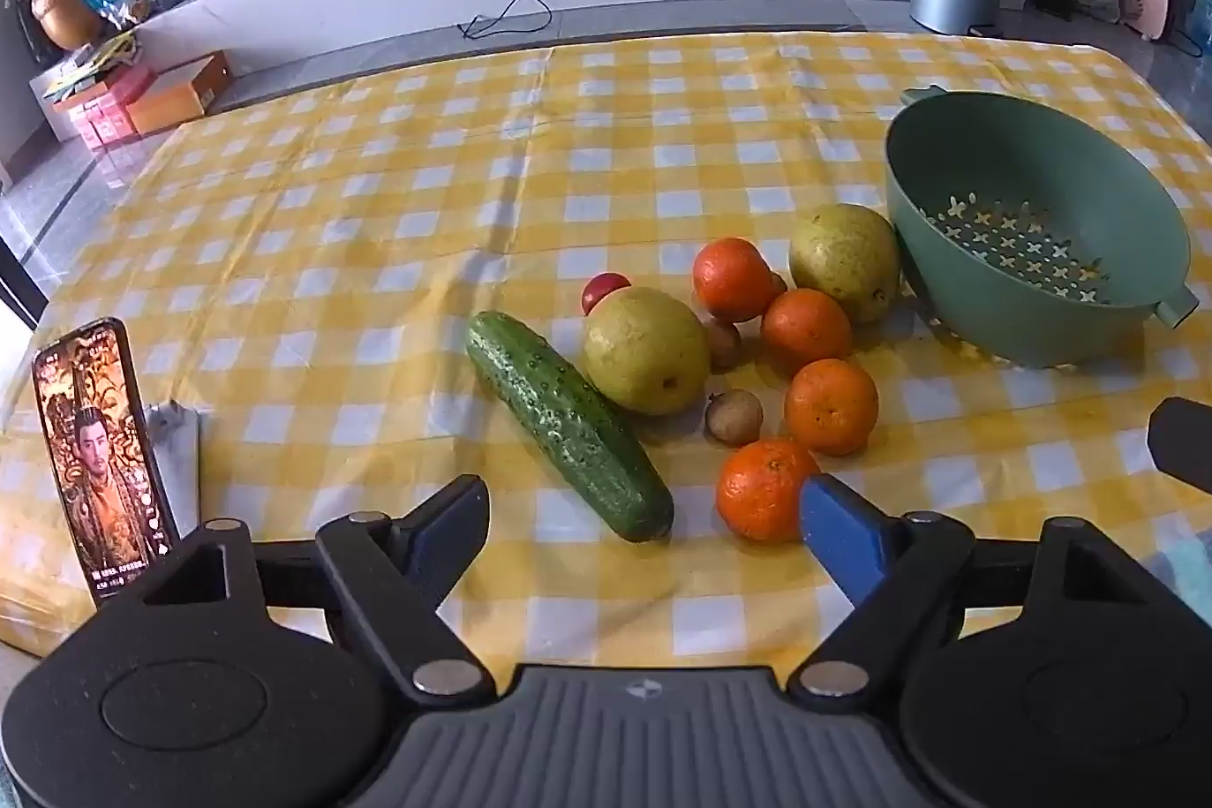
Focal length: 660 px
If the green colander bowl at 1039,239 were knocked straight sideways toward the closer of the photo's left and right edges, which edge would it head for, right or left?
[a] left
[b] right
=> b
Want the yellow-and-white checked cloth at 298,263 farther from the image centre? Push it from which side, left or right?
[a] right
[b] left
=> a
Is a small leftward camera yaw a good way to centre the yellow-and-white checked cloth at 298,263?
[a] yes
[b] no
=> a
